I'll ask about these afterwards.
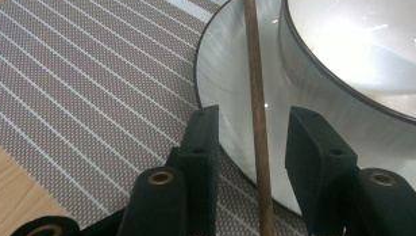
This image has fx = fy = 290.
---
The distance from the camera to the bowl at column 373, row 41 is 15.8 centimeters.
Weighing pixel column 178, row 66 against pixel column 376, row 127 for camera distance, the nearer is pixel column 376, row 127.
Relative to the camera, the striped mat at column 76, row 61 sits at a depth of 20.5 centimeters.
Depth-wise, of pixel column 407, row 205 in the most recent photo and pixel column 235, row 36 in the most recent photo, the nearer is pixel column 407, row 205 in the most recent photo.
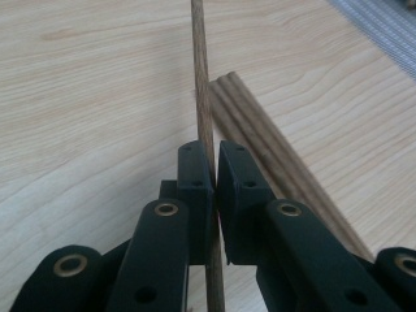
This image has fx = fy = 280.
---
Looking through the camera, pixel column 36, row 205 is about 12.5 centimeters away.
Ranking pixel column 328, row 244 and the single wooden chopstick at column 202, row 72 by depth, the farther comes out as the single wooden chopstick at column 202, row 72.
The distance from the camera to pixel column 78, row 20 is 18.6 centimeters.
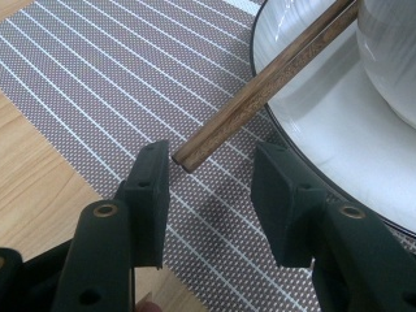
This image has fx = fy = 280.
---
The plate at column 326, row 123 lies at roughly 14.2 centimeters from the camera.
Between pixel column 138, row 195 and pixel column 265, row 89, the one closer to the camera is pixel column 138, row 195.
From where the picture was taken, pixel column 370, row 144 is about 13.7 centimeters away.
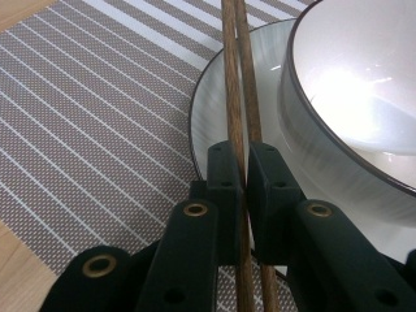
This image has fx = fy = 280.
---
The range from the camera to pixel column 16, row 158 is 16.8 centimeters.
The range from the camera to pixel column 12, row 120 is 18.0 centimeters.
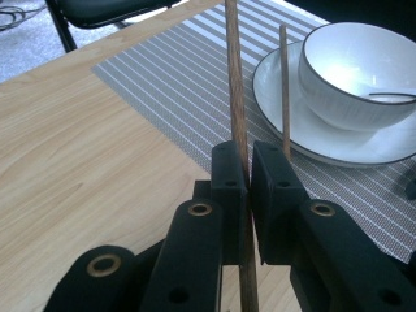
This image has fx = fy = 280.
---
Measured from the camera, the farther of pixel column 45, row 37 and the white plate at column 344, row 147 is pixel column 45, row 37.
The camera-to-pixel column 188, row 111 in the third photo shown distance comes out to 15.7 centimeters.
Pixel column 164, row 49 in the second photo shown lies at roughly 18.8 centimeters from the camera.
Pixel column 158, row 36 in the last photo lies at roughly 39.1 centimeters from the camera.
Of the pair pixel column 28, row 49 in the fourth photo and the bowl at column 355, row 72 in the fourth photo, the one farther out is pixel column 28, row 49 in the fourth photo.
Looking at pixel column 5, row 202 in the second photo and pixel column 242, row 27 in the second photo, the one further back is pixel column 242, row 27 in the second photo.
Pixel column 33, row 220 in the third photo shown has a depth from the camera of 13.0 centimeters.
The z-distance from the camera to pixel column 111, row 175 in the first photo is 16.2 centimeters.
